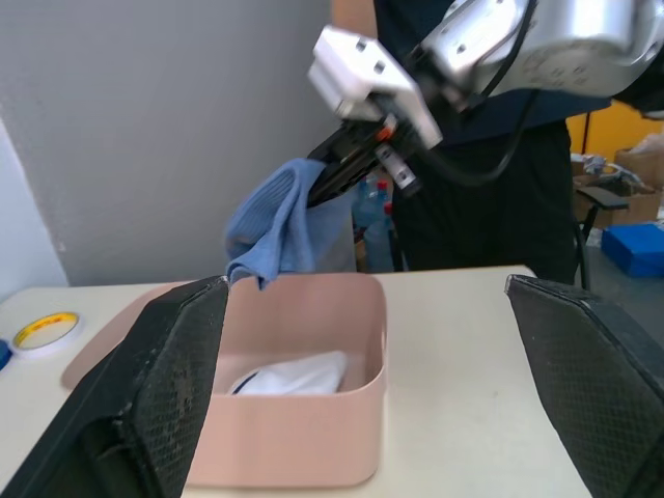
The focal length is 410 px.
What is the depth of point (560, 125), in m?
0.69
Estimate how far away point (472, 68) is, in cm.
25.4
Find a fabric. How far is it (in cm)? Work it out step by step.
Position in the image: (275, 236)
Edges: (250, 197), (317, 263)
Size in pixels = √((317 − 250)² + (263 − 197)²) = 94 px
True size ≈ 6.8 cm
Distance from the camera = focal length × true size ÷ size in pixels = 410 × 6.8 ÷ 94 = 29.7 cm
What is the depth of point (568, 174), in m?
0.73
